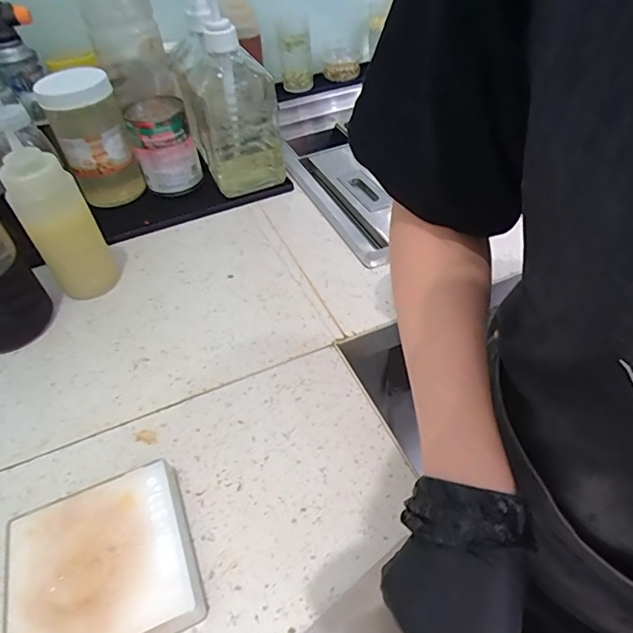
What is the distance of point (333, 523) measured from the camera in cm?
36.9

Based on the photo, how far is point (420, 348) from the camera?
313 millimetres

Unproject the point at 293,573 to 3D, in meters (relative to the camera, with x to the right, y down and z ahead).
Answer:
(-0.016, 0.185, 0.346)

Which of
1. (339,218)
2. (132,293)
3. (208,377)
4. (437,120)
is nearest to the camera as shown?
(437,120)

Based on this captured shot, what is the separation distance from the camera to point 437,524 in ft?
0.91

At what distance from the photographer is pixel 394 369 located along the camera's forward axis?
0.61m

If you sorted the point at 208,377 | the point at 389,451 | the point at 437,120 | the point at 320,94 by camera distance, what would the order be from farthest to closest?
the point at 320,94 → the point at 208,377 → the point at 389,451 → the point at 437,120

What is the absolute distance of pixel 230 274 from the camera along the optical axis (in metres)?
0.58

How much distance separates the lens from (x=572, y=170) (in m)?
0.20

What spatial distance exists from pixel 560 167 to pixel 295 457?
0.993 feet

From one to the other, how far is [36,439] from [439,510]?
363 millimetres

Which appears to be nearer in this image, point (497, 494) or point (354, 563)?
point (497, 494)

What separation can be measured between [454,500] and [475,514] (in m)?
0.01

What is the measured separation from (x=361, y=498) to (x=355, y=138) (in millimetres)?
275

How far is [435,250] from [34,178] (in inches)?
15.40

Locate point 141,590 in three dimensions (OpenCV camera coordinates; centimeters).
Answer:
(-11.7, 18.4, 32.3)

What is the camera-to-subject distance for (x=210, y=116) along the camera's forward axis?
611 mm

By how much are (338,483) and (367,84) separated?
302 mm

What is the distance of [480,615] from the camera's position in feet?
0.86

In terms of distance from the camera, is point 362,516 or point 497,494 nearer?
point 497,494

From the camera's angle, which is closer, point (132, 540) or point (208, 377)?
point (132, 540)

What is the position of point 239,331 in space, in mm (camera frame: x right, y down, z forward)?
(-83, 16, 520)

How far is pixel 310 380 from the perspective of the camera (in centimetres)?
46.5
